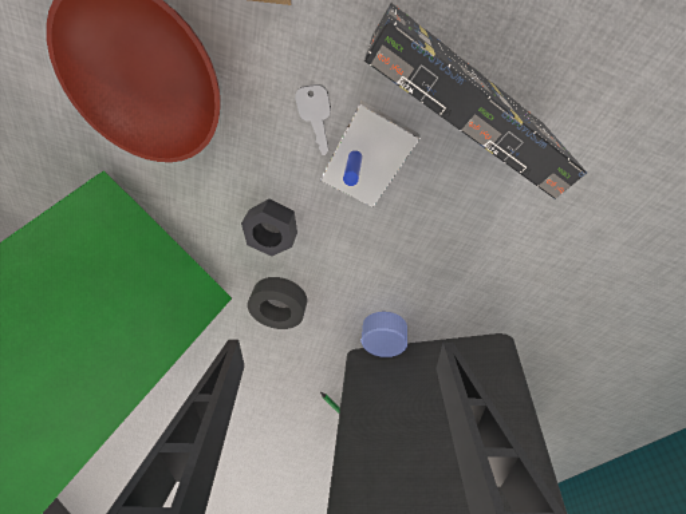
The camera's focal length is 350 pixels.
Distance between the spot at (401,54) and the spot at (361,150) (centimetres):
9.5
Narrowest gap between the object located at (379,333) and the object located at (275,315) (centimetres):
6.1
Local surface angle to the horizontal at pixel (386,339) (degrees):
0
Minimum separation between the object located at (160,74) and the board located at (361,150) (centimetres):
7.6
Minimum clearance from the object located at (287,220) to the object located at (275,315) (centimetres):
4.4
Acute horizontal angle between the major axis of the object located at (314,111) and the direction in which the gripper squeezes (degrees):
80
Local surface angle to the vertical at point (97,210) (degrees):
29
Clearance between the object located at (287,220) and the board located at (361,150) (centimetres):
4.1
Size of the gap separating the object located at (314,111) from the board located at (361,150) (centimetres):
0.4
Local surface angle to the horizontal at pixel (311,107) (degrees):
0
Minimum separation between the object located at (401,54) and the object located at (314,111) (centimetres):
4.1
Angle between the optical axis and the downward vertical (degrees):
41
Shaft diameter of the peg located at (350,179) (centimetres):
1.0
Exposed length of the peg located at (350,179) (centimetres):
3.2
